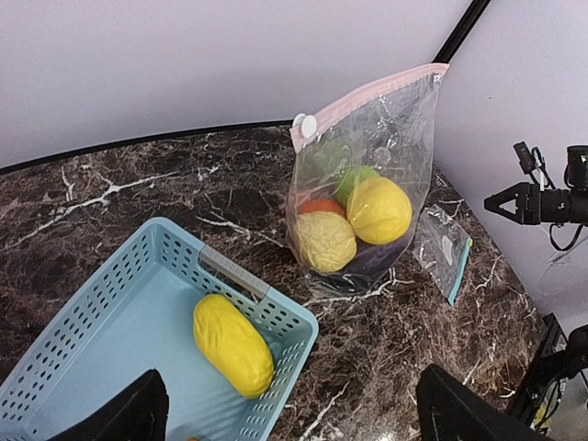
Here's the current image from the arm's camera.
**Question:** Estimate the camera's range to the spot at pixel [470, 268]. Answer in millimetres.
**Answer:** 579 millimetres

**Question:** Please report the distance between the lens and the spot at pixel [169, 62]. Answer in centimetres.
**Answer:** 41 centimetres

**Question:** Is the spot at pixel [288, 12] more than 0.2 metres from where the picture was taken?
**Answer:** yes

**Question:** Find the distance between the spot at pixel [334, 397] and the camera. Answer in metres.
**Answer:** 0.35 metres

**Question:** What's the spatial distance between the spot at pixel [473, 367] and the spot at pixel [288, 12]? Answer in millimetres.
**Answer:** 675 millimetres

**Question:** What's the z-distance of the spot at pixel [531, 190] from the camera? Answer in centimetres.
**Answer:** 40 centimetres

